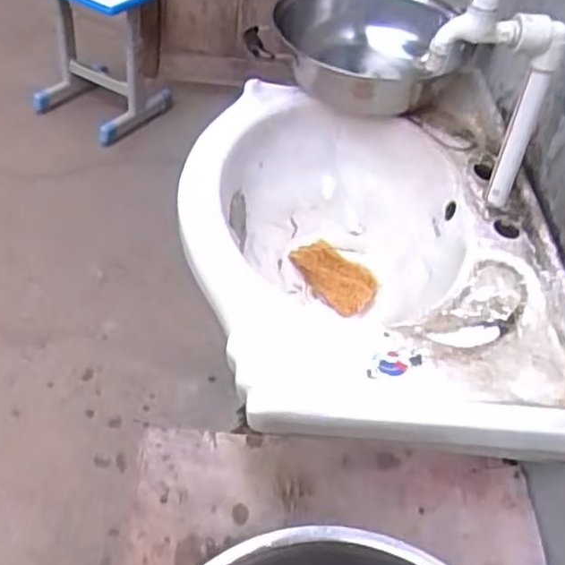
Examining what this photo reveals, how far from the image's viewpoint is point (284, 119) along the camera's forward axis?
3.102 feet

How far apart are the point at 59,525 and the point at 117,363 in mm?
384

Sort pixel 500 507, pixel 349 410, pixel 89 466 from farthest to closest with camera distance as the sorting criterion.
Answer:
pixel 89 466, pixel 500 507, pixel 349 410

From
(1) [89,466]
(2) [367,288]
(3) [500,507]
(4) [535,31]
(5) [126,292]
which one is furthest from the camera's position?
(5) [126,292]

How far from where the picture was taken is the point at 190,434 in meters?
0.844

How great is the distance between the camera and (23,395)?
4.929ft

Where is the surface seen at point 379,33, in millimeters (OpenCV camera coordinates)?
(145, -373, 1038)

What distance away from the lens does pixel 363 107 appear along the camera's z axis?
2.986 ft

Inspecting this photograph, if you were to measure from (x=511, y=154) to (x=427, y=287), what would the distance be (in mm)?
185

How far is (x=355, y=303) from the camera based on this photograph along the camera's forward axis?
864 mm

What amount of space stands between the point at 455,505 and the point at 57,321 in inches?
43.75

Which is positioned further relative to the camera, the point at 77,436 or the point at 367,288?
the point at 77,436

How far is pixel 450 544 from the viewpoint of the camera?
0.785m

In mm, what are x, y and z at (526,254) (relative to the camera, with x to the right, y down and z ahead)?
(264, -30, 764)

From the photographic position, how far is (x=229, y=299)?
678mm

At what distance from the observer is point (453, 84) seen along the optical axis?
1010 mm

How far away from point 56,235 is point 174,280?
0.350 meters

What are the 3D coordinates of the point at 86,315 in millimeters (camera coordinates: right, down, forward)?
(-463, 78, 1651)

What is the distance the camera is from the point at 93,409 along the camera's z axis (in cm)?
148.8

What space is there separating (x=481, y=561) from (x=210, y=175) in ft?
1.690

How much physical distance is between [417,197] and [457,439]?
379 mm

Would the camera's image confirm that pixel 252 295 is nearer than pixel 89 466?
Yes

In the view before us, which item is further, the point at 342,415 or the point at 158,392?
the point at 158,392
